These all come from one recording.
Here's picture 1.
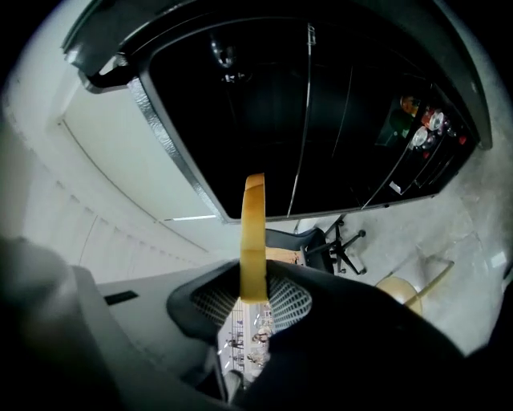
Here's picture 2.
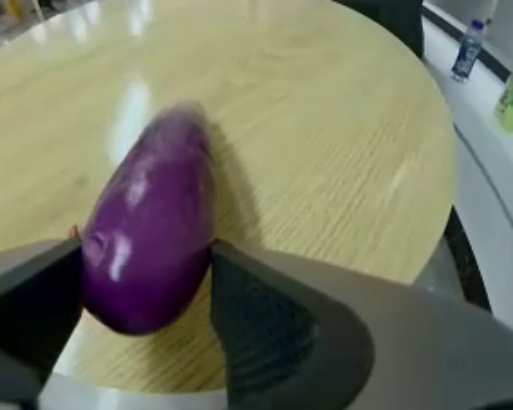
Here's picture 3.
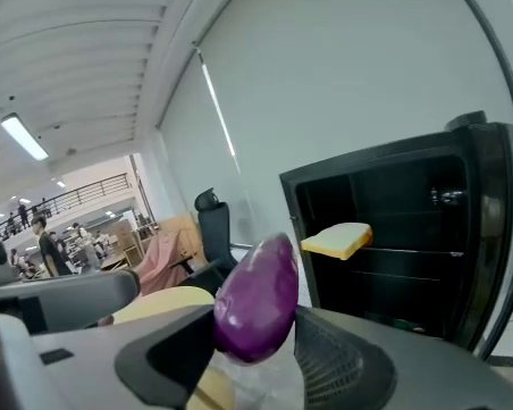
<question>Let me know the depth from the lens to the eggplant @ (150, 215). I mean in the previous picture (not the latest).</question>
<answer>9.1 centimeters.</answer>
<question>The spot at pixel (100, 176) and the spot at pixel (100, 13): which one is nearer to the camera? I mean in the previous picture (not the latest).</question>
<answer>The spot at pixel (100, 176).</answer>
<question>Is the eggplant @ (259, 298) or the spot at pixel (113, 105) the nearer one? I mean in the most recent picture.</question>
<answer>The eggplant @ (259, 298).</answer>
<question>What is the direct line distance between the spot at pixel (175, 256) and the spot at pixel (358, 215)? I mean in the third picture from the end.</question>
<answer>319.8 centimeters.</answer>
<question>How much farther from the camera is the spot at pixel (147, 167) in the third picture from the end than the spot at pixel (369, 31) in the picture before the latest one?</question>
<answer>48.7 centimeters.</answer>
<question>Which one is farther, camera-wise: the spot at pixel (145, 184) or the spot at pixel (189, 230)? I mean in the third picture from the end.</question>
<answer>The spot at pixel (189, 230).</answer>
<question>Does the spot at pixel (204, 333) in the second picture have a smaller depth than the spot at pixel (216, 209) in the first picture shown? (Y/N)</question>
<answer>Y.</answer>
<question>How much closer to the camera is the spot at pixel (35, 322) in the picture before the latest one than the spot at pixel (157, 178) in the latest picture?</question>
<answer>276.4 centimeters.</answer>
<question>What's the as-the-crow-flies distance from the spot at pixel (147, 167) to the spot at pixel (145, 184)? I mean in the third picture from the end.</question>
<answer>26.0 centimeters.</answer>
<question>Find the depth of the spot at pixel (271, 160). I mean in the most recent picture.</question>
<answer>119.2 centimeters.</answer>
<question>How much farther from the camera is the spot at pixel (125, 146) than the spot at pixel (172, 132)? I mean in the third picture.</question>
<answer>83.1 centimeters.</answer>
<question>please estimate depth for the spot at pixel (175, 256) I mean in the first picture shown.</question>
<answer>220.6 centimeters.</answer>
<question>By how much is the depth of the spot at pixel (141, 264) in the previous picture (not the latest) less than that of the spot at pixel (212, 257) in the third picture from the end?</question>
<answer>282.0 centimeters.</answer>
